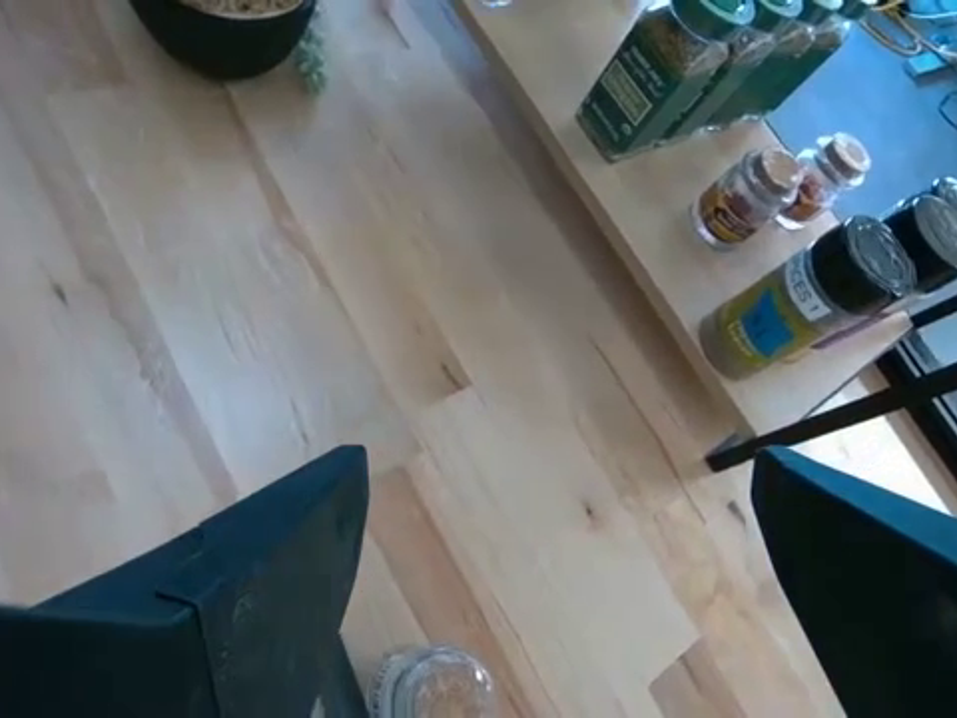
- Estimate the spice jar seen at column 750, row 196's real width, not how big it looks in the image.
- 3.8 cm
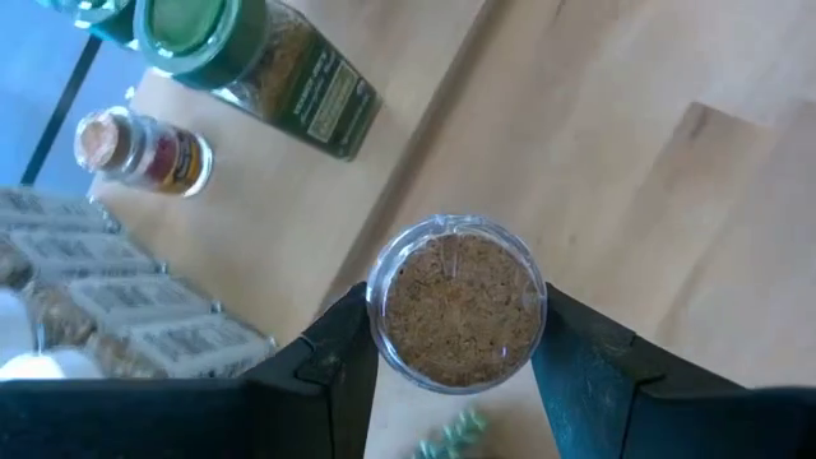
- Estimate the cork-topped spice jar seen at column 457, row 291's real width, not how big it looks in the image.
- 3.5 cm
